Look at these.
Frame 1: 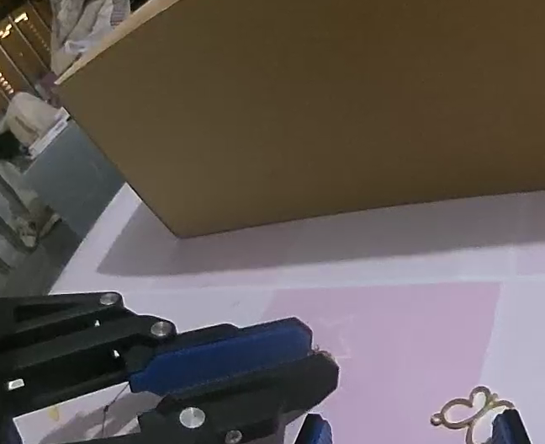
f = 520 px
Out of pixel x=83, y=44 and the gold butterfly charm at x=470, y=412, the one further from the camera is pixel x=83, y=44.
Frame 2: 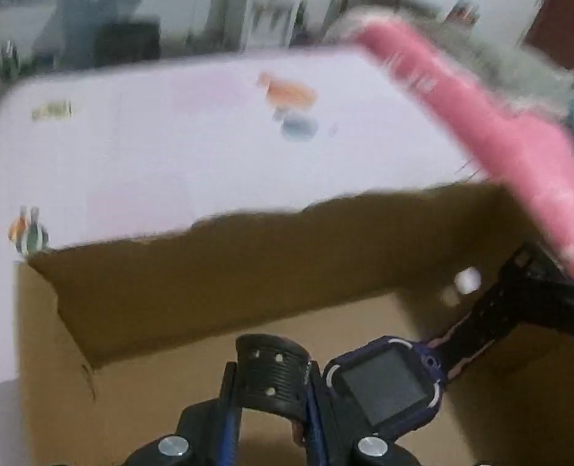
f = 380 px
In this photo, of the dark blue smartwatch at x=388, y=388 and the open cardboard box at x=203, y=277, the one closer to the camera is the dark blue smartwatch.
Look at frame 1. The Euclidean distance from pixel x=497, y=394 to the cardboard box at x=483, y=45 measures 9.8 cm.
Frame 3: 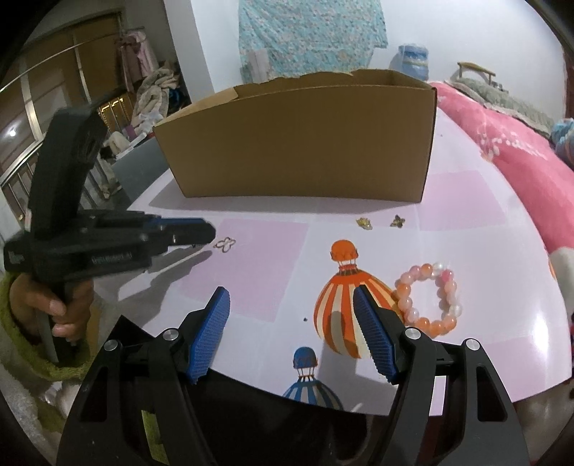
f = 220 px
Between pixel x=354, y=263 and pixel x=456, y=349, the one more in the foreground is pixel x=456, y=349.
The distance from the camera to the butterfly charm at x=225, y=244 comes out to 20.1 cm.
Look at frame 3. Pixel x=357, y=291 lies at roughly 10.9 cm from the camera.
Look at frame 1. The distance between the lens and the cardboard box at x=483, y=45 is 13.3 cm.
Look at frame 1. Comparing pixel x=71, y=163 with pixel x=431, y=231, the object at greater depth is pixel x=71, y=163.
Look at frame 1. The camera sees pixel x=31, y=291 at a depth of 192.9 cm.
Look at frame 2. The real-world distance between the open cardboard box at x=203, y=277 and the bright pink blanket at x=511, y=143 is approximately 47.4 cm.
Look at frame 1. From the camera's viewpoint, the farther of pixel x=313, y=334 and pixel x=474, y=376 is pixel x=313, y=334.
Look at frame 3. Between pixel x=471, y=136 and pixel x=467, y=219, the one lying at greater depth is pixel x=471, y=136.
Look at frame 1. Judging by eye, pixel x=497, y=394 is 12.2 cm from the camera.
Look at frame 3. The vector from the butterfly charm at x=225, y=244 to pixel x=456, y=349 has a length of 19.4 cm.
